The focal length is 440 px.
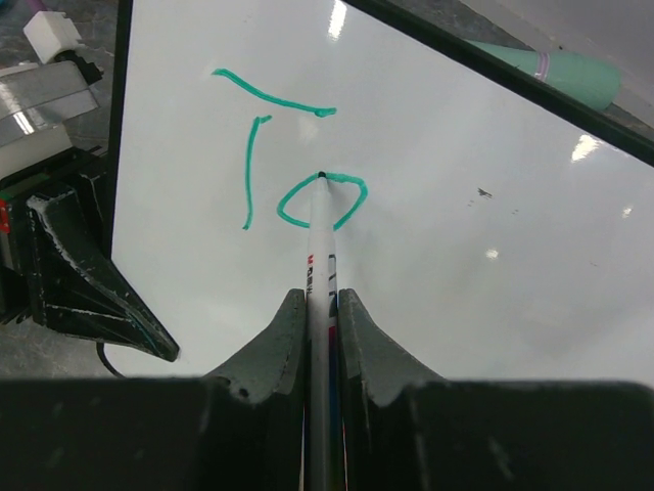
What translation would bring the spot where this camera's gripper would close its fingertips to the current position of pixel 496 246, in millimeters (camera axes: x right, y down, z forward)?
(66, -18, 21)

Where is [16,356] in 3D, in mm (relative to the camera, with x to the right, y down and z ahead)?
(-242, 87, 342)

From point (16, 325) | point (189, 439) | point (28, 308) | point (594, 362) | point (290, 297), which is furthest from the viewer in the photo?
point (16, 325)

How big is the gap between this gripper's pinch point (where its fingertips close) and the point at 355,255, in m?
0.049

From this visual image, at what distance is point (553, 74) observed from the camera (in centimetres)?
35.5

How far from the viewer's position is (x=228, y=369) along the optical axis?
81 millimetres

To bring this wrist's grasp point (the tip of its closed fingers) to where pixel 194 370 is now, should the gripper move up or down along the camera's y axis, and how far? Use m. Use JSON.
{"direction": "down", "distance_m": 0.063}

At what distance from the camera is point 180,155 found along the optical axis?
0.197m

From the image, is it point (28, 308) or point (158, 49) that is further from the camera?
point (28, 308)

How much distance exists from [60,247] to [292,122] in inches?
5.66

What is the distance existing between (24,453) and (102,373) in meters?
0.359

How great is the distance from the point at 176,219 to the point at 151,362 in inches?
5.10

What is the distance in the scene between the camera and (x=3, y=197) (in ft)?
0.684

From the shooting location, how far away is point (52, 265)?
243 mm

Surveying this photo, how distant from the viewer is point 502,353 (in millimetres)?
196

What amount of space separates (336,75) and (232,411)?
5.44 inches

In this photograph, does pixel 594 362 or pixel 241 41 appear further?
pixel 594 362

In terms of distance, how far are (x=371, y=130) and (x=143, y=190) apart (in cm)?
11.9

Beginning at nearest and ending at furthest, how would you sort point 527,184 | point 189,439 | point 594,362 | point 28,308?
point 189,439 → point 527,184 → point 594,362 → point 28,308

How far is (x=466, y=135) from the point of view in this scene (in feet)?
0.501

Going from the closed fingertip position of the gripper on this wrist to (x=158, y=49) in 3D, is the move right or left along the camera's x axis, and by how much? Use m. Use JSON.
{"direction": "left", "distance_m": 0.066}

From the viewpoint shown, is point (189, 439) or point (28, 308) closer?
point (189, 439)

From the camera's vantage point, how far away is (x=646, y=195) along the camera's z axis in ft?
0.473

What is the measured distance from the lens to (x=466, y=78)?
143 millimetres

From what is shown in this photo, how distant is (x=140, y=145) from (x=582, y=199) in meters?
0.183

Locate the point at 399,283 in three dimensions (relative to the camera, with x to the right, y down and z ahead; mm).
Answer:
(32, 17, 195)

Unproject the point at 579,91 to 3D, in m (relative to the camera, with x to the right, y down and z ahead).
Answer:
(0.206, -0.125, 0.356)
